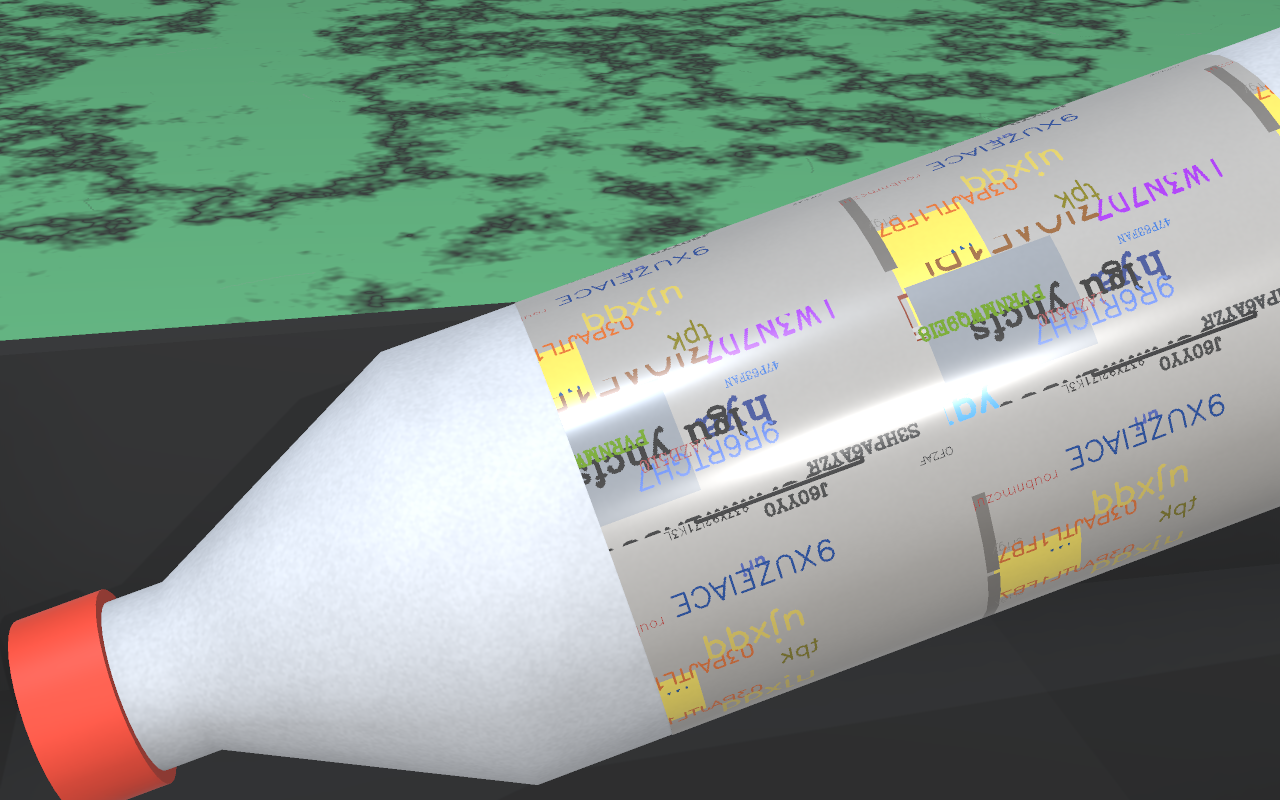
Out of pixel [908, 762] and the bottle at [727, 463], which one is the farther away?
Pixel [908, 762]
Out of pixel [66, 473] and pixel [20, 328], which one is the farther away?
Pixel [20, 328]
Out of pixel [795, 509] and pixel [371, 321], which one is the farther away?
Pixel [371, 321]
Out of pixel [595, 613] and pixel [1263, 781], which one is the farther away?
Pixel [1263, 781]
What is the Euclidean distance between pixel [1263, 781] and the bottle at [727, 463], in centimeters? Roughly is fine.
16 centimeters
